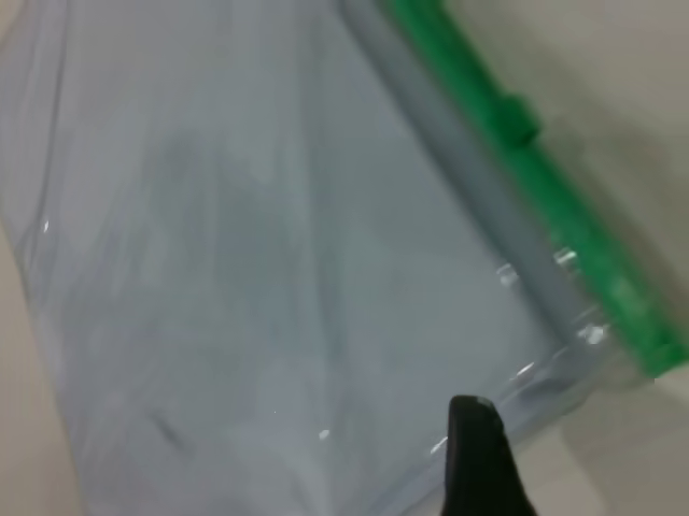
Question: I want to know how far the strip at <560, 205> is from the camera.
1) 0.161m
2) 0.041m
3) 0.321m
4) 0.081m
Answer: 1

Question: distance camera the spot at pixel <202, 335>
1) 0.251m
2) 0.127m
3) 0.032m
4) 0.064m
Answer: 1

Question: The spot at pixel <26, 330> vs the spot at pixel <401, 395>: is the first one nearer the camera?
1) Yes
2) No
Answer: 2

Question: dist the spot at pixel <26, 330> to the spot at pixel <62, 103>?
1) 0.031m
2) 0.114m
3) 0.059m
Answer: 2

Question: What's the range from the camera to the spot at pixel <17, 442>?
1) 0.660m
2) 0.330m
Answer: 2

